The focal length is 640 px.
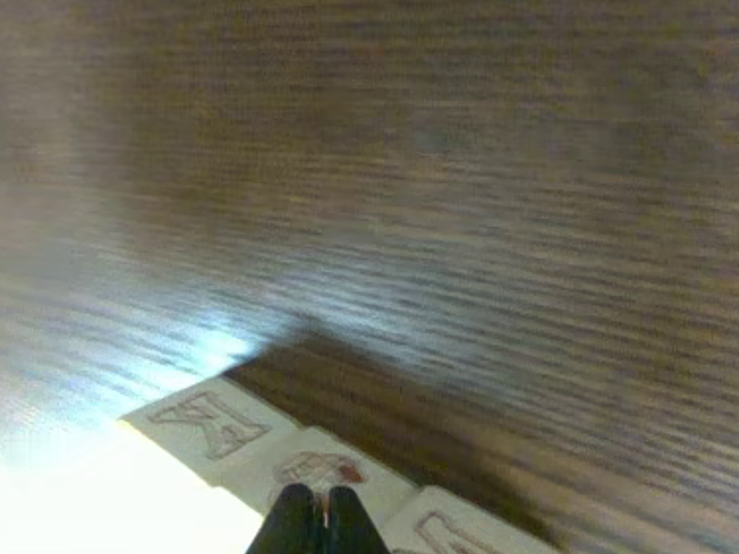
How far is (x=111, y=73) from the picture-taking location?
0.516 feet

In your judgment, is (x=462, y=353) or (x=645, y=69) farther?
(x=462, y=353)

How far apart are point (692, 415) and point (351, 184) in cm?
6.9

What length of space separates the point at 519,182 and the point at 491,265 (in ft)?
0.05

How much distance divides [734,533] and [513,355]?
0.135 ft

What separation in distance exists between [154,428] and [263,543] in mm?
70

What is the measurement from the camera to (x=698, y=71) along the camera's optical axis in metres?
0.09

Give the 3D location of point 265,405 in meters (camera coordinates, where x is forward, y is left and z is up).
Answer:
(0.149, 0.025, -0.030)

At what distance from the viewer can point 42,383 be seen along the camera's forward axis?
0.21 metres

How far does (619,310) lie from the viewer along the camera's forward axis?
10.2 centimetres

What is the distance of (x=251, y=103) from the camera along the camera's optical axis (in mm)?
134

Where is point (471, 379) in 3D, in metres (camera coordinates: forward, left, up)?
(0.119, -0.018, -0.019)

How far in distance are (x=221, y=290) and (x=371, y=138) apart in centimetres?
5.6

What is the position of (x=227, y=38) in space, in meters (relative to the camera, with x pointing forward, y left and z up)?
(0.134, 0.030, 0.051)

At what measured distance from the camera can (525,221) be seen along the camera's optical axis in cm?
10.7

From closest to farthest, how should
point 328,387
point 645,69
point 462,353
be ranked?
point 645,69
point 462,353
point 328,387

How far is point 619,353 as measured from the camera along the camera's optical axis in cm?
10.3

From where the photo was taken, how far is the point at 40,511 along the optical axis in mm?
236

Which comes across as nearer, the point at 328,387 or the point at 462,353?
the point at 462,353

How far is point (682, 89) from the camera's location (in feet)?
0.30

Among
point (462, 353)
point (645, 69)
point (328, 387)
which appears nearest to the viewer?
point (645, 69)

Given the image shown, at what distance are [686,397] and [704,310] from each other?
0.01 m

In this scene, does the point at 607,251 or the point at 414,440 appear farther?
the point at 414,440
